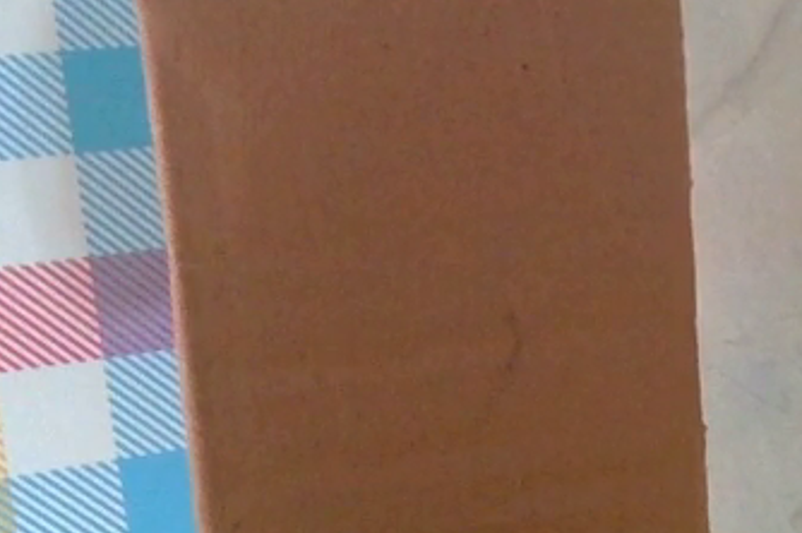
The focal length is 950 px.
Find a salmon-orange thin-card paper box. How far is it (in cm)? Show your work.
Pixel: (426, 169)
Edge pixels: (190, 429), (696, 403)
Size in pixels = sqrt((696 - 190)**2 + (429 - 403)**2) = 507 px
True size ~ 4.1 cm
Depth = focal length * true size / size in pixels = 950 * 4.1 / 507 = 7.7 cm
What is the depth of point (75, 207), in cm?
79.0
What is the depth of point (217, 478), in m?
0.075
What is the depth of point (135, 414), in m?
0.803
